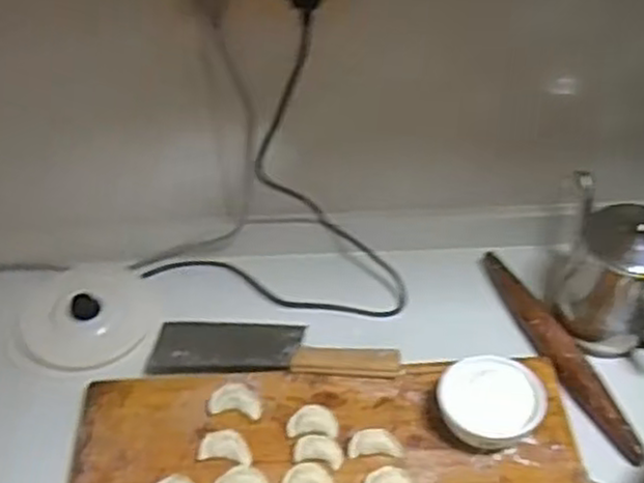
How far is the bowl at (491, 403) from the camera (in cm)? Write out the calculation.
Edge pixels: (436, 401), (547, 401)
True size ~ 10.8 cm
Size in the image = 547 - 436 = 111 px
Focal length ~ 760 px
Distance from the camera = focal length * true size / size in the image = 760 * 10.8 / 111 = 73.9 cm
